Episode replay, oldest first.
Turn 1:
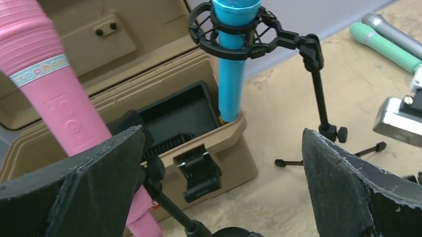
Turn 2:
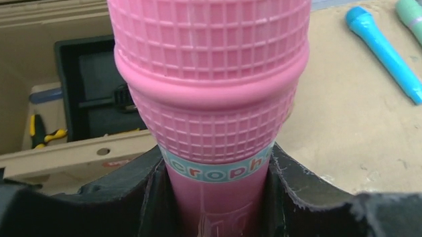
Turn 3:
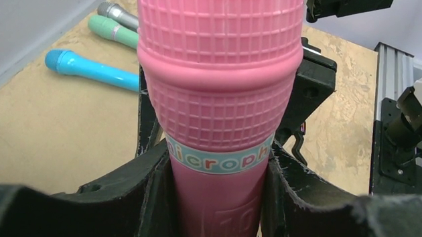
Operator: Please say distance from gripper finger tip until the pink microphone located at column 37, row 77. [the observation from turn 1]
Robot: The pink microphone located at column 37, row 77 is 14.0 cm away.
